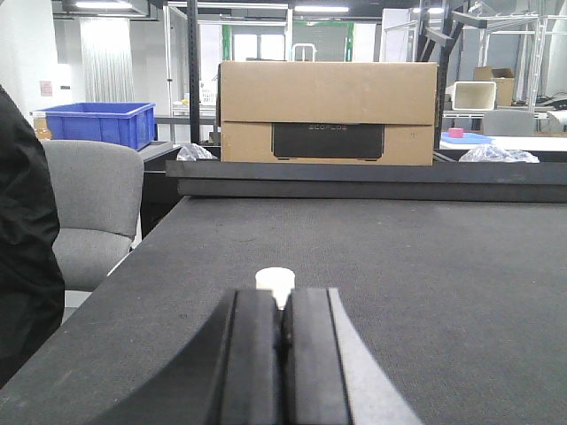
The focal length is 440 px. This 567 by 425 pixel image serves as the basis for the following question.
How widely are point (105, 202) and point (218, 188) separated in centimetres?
33.4

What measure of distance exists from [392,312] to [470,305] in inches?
3.66

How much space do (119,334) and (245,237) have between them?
0.981ft

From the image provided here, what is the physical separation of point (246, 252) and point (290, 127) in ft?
1.195

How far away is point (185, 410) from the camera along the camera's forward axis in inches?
2.62

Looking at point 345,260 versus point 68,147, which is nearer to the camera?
point 345,260

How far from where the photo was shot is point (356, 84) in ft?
2.946

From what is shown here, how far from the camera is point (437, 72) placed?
38.03 inches

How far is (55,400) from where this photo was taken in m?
0.335

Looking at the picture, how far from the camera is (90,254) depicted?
1064 mm

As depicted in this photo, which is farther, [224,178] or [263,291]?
[224,178]

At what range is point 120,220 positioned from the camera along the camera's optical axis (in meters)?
1.076

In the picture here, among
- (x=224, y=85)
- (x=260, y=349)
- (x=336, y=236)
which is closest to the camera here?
(x=260, y=349)

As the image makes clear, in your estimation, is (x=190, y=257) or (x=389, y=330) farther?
(x=190, y=257)

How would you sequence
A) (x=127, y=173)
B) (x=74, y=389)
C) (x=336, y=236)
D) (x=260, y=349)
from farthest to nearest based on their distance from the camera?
(x=127, y=173) > (x=336, y=236) > (x=74, y=389) > (x=260, y=349)

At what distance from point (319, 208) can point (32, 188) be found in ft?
1.633

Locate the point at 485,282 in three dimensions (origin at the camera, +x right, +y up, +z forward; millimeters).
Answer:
(262, -111, 544)

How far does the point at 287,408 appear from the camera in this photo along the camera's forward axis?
0.231 feet

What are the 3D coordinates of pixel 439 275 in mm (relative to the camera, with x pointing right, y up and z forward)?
(212, -106, 561)

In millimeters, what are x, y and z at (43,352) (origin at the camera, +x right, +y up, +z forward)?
(-208, -145, 401)

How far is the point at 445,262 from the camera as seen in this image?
60.5cm

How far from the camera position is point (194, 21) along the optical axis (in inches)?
65.97

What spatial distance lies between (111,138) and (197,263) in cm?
93.5
